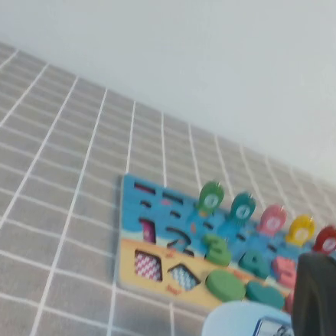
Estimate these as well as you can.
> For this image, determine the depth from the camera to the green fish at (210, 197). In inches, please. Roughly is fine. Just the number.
20
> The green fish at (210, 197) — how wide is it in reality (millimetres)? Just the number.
24
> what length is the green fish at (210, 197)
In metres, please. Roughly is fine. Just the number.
0.04
